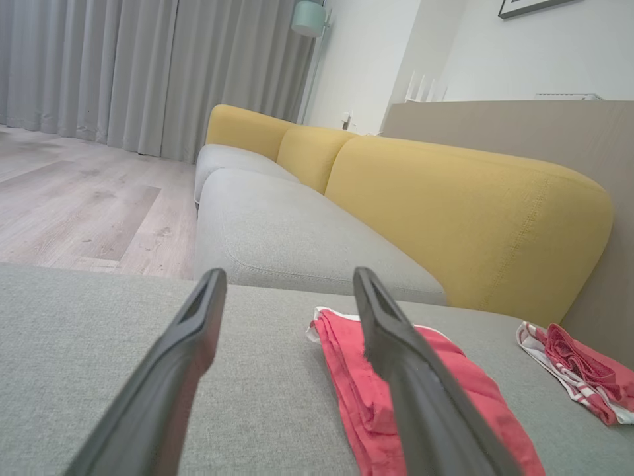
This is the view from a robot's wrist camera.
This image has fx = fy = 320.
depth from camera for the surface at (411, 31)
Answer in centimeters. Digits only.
182.3

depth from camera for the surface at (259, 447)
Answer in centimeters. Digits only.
20.4

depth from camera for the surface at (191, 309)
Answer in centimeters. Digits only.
8.4

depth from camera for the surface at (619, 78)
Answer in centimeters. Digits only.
113.8

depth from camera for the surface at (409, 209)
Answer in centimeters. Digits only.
107.4

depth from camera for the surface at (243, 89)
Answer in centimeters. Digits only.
337.2

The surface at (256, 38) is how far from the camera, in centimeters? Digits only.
326.3

